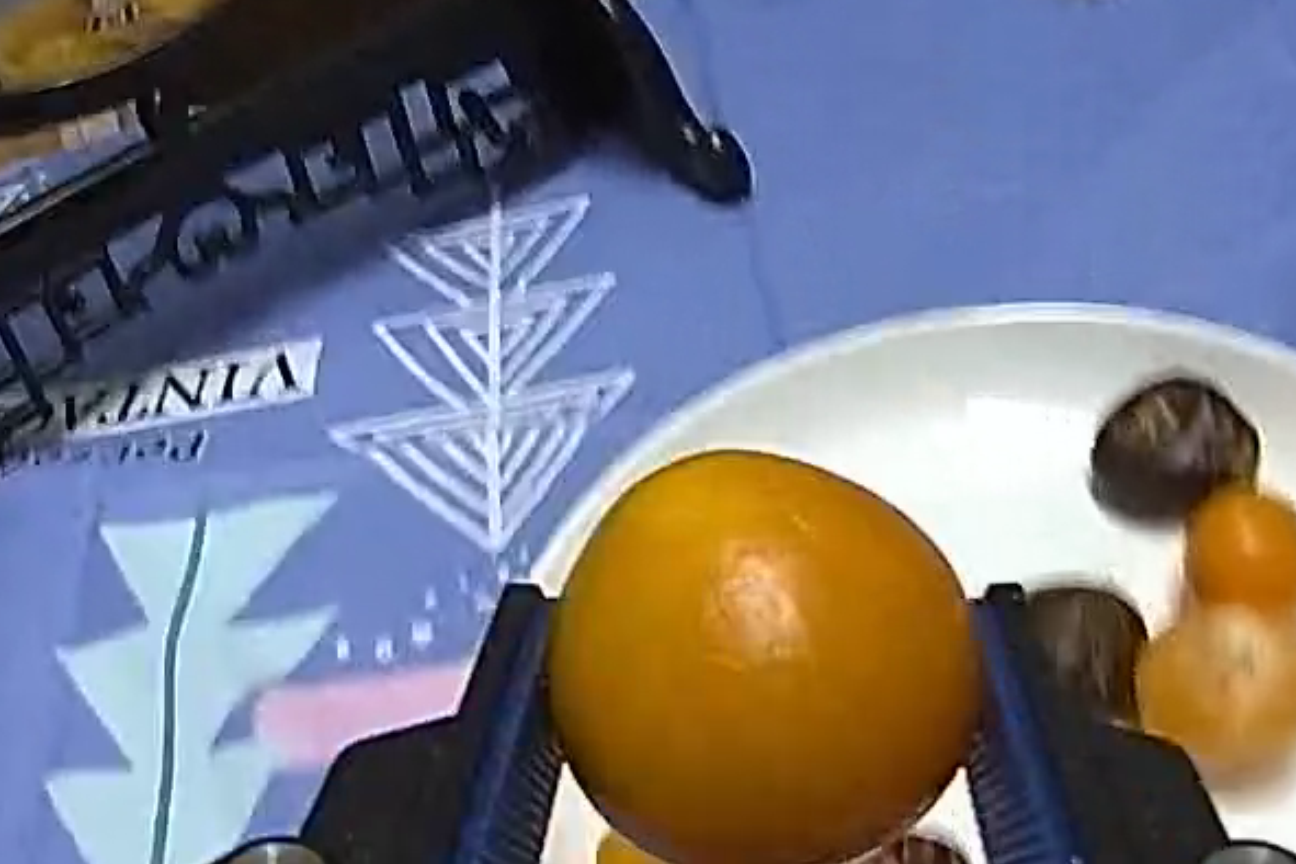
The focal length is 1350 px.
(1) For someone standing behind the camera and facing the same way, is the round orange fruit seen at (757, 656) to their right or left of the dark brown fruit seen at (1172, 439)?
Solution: Left
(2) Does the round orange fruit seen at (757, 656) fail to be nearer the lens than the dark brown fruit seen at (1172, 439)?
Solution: No
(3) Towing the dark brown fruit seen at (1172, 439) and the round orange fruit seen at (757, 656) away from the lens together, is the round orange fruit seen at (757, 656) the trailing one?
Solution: Yes
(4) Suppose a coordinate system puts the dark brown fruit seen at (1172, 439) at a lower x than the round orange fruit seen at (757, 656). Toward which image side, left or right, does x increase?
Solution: Left
